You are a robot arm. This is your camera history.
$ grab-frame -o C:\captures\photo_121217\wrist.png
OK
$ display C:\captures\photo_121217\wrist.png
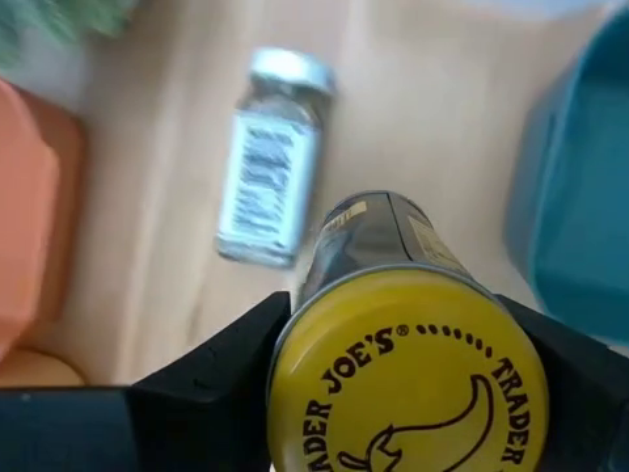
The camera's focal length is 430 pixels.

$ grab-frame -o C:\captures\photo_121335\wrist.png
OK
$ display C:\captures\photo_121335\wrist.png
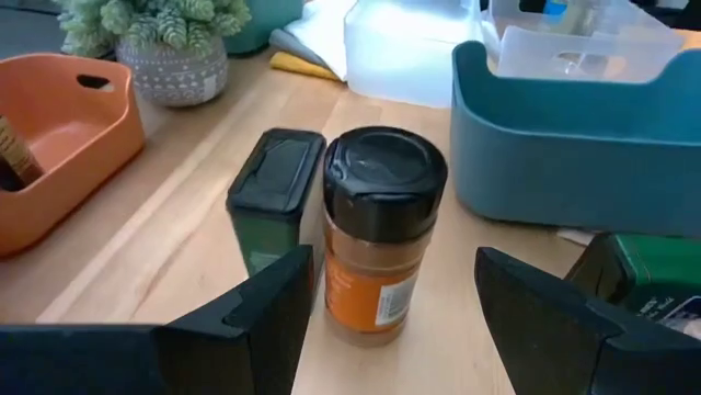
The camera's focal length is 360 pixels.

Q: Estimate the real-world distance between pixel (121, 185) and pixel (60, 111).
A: Roughly 102 millimetres.
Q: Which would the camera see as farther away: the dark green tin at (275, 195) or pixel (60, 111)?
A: Pixel (60, 111).
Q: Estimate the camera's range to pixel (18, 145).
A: Roughly 215 millimetres.
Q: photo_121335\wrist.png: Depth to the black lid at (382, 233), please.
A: Roughly 123 millimetres.
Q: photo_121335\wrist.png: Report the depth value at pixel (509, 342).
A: Roughly 85 millimetres.
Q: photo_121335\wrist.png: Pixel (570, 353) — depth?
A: Roughly 64 millimetres.
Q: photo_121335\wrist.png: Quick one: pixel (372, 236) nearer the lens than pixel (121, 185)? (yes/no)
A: Yes.
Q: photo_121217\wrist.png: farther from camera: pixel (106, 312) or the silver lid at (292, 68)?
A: Pixel (106, 312).
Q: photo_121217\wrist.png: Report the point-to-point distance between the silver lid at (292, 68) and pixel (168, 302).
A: Roughly 163 millimetres.
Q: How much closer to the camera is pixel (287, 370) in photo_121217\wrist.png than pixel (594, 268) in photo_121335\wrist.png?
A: 102 millimetres.
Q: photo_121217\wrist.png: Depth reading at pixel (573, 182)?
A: Roughly 243 millimetres.
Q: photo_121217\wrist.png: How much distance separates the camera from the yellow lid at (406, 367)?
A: Roughly 65 millimetres.
